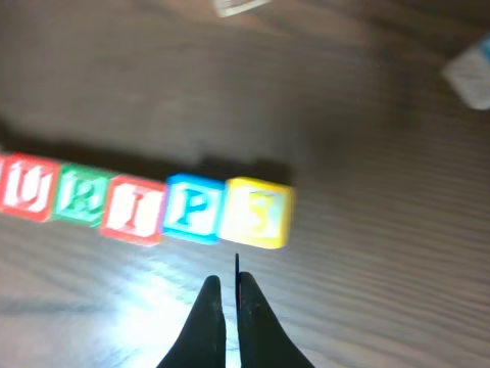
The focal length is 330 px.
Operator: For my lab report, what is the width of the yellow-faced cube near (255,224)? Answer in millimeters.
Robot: About 31 mm.
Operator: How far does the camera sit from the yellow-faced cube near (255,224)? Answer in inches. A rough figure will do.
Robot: About 6 in.
